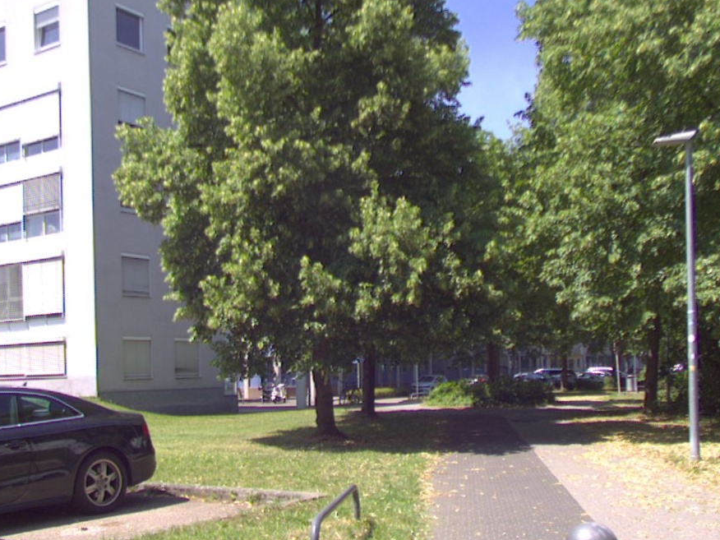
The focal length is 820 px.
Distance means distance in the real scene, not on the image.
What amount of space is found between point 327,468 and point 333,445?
4478mm

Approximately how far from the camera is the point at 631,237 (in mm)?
14790

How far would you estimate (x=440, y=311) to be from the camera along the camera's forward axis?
14.9 metres

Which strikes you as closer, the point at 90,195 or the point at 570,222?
the point at 570,222

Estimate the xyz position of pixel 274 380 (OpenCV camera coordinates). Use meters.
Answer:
(-1.71, 2.12, 16.11)

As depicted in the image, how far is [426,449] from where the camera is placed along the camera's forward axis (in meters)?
15.0

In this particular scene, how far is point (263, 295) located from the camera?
14389 mm

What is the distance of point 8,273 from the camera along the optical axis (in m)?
31.0

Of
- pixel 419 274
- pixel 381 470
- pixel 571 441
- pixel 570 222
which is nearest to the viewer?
pixel 381 470

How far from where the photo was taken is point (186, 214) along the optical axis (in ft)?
56.3

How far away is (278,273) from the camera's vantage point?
47.9ft

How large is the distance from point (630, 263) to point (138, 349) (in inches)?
805

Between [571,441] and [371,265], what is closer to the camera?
[371,265]

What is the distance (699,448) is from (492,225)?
5363mm

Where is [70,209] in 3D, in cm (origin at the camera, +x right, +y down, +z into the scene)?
(-1066, -220, 2953)

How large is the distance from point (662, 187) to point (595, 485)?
6.83 meters

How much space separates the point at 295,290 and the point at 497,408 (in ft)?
53.4

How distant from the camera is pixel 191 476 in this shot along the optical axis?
34.6 feet

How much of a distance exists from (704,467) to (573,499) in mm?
3246

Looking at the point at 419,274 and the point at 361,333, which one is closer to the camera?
the point at 419,274

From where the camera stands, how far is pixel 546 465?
12.2m

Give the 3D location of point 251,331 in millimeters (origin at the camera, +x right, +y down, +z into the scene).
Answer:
(-2021, 1106, 15164)

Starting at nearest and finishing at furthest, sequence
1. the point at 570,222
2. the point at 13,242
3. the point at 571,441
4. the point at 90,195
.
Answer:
the point at 570,222 → the point at 571,441 → the point at 90,195 → the point at 13,242
